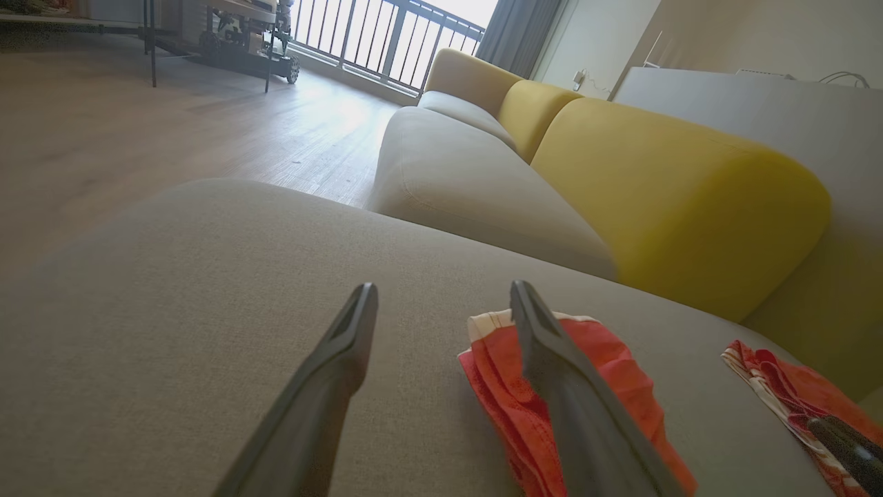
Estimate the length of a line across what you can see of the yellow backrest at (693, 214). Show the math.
True size ≈ 96.4 cm
Edges: (532, 161), (807, 253)
Apparent size = √((807 - 532)² + (253 - 161)²) = 290 px
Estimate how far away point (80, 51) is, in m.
1.455
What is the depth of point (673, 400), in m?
0.315
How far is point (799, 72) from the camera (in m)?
1.064
